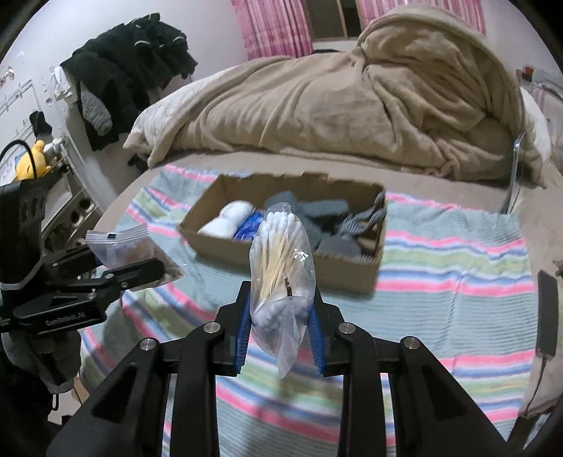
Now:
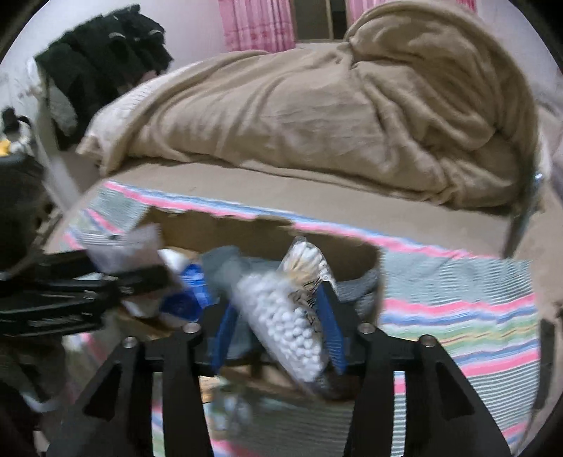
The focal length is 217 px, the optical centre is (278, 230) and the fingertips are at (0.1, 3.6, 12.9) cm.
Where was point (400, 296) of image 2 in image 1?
[405, 231]
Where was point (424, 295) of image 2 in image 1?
[425, 232]
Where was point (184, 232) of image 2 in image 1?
[247, 190]
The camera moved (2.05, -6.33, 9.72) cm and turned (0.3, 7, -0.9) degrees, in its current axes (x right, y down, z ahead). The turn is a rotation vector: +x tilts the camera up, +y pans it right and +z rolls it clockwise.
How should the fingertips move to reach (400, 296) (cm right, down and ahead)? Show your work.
In image 1: (405, 231)
Lens distortion: too large to triangulate
Depth ≈ 19.3 cm
Right of the camera ≈ 12.7 cm
Down from the camera ≈ 6.9 cm
From the fingertips = (right, down, depth) - fingertips = (12.7, 6.9, 19.3) - (0.1, 3.6, 12.9) = (12.6, 3.3, 6.4) cm
Between the fingers? no
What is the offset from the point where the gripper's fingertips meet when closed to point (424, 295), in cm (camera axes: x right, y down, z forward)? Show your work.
In image 1: (425, 232)
Lens distortion: too large to triangulate
Depth ≈ 19.3 cm
Right of the camera ≈ 16.1 cm
Down from the camera ≈ 7.2 cm
From the fingertips = (right, down, depth) - fingertips = (16.1, 7.2, 19.3) - (0.1, 3.6, 12.9) = (16.0, 3.6, 6.4) cm
Between the fingers? no
